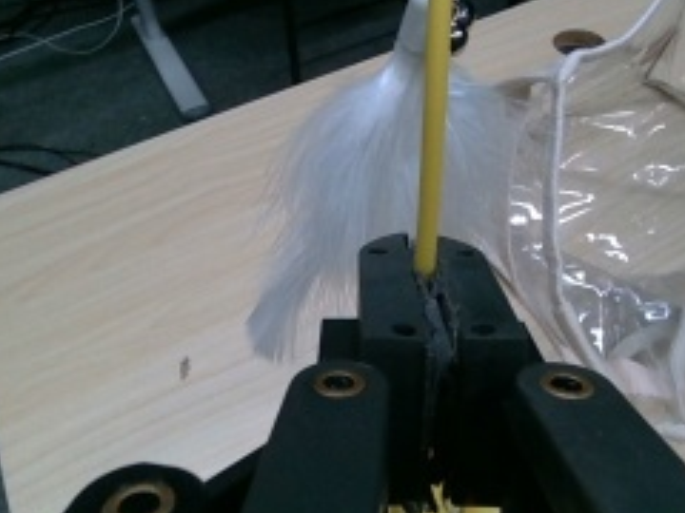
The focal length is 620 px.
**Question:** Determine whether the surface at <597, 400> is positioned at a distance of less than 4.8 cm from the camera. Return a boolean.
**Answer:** false

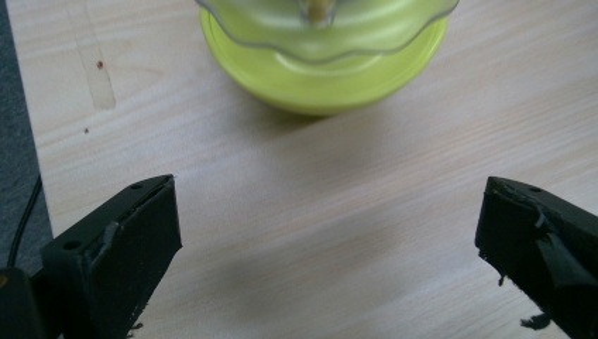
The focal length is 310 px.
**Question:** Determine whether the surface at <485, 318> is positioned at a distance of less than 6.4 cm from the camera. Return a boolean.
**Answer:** false

